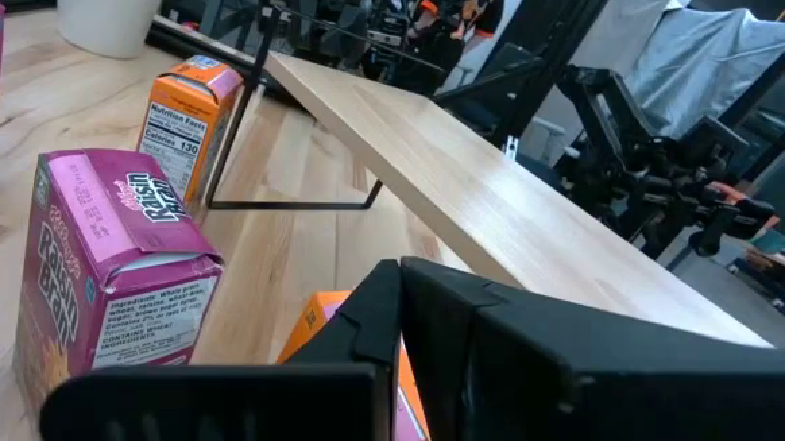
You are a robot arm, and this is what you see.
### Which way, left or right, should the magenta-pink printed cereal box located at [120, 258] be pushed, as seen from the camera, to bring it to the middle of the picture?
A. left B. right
B

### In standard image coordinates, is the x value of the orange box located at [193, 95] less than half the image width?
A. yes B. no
A

